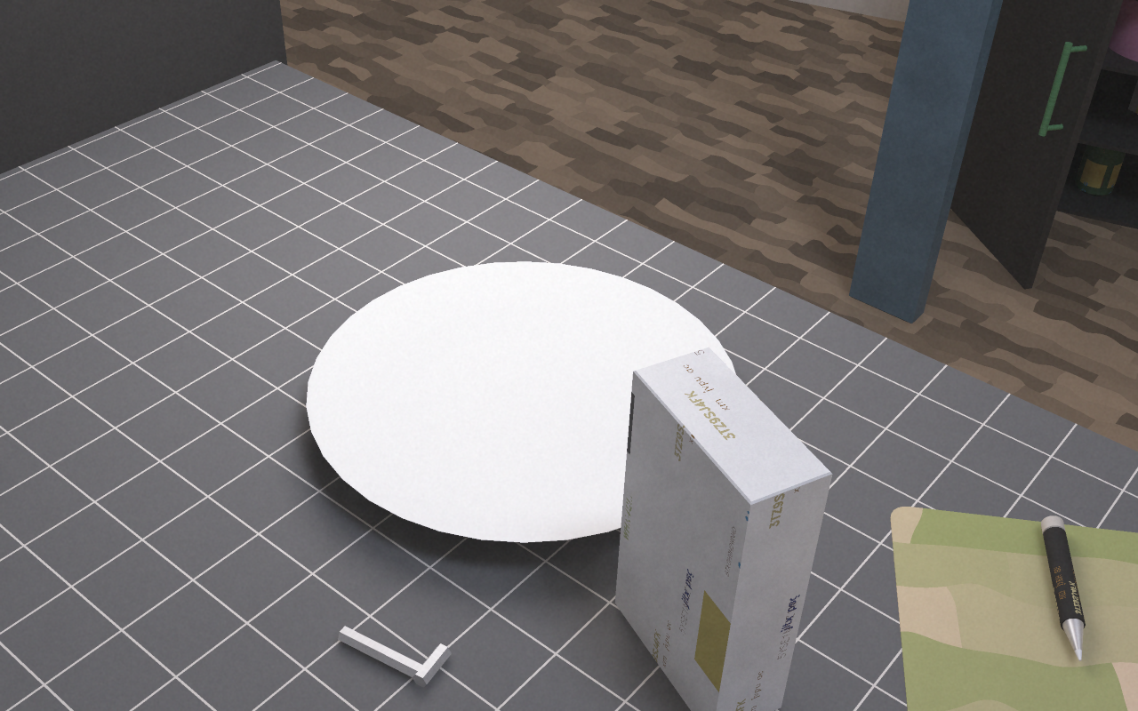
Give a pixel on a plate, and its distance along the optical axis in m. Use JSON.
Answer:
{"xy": [495, 396], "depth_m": 0.748}

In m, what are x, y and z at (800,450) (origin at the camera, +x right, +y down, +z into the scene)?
(0.092, 0.038, 0.500)

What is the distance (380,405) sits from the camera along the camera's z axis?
0.732 meters

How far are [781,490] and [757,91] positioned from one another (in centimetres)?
220.9

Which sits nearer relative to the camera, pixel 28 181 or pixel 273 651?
pixel 273 651

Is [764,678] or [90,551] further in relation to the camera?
[90,551]

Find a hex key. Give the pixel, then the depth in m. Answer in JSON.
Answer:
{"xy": [396, 658], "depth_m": 0.593}

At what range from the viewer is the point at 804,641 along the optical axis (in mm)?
616

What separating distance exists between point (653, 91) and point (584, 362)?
6.201 ft

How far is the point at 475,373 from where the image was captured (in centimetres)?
76.4

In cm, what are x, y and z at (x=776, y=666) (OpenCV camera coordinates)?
(9.2, 13.8, 55.9)

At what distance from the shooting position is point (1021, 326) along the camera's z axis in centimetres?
197.9

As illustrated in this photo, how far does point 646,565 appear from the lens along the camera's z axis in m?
0.582

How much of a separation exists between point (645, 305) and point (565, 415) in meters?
0.103

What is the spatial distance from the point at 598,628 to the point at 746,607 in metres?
0.120

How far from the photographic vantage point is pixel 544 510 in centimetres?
66.8

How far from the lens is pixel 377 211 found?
0.911 metres

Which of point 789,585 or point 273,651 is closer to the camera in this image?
point 789,585

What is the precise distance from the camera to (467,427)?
0.725 meters
